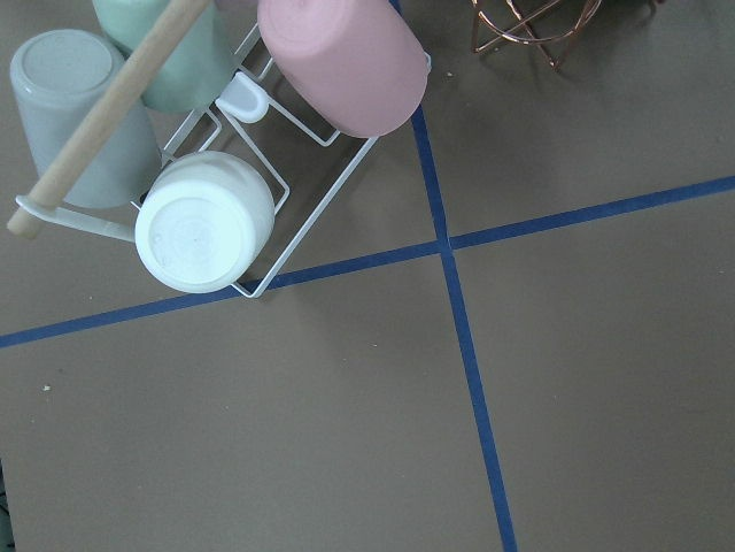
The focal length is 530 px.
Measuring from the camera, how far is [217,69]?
0.326 metres

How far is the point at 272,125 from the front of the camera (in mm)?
418

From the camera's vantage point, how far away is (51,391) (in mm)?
436

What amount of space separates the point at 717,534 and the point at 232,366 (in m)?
0.369

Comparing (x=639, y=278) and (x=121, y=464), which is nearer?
(x=639, y=278)

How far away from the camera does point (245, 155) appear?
1.376 ft

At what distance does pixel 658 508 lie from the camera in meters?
0.375

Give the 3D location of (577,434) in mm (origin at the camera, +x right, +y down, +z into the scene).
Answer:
(150, 111, 383)

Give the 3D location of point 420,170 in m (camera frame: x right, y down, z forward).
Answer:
(0.040, -0.082, 0.404)

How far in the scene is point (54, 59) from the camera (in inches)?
10.84

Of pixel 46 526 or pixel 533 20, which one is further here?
pixel 46 526

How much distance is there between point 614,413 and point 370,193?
23.9cm

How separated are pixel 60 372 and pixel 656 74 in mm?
513

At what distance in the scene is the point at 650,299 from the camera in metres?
0.380

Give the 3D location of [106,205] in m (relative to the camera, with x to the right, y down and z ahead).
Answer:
(-0.165, -0.047, 0.337)

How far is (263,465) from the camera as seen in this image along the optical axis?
411 millimetres

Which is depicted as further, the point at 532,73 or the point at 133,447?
the point at 133,447

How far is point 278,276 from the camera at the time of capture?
1.360ft

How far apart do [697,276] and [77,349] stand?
1.562ft

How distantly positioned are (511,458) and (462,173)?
0.212m

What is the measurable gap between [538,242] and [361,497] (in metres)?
0.231
